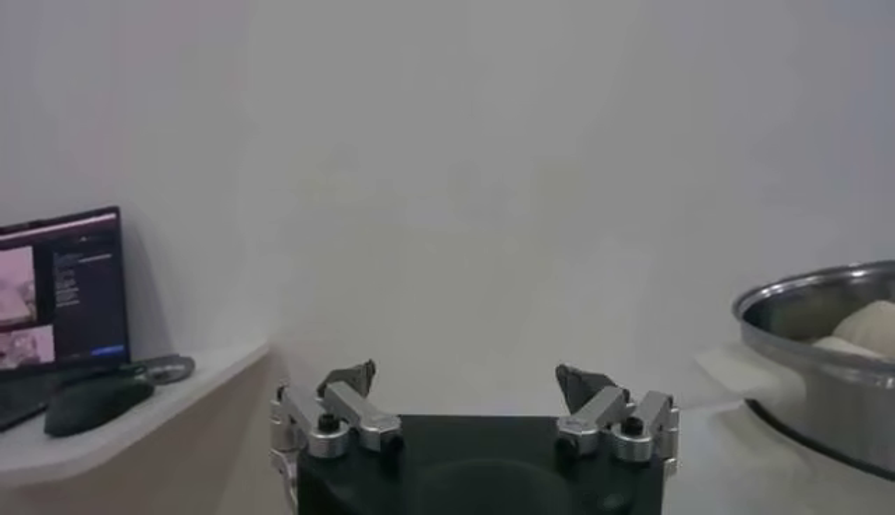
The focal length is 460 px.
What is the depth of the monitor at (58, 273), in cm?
74.9
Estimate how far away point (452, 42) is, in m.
0.684
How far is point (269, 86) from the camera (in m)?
0.718
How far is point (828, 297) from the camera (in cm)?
45.4
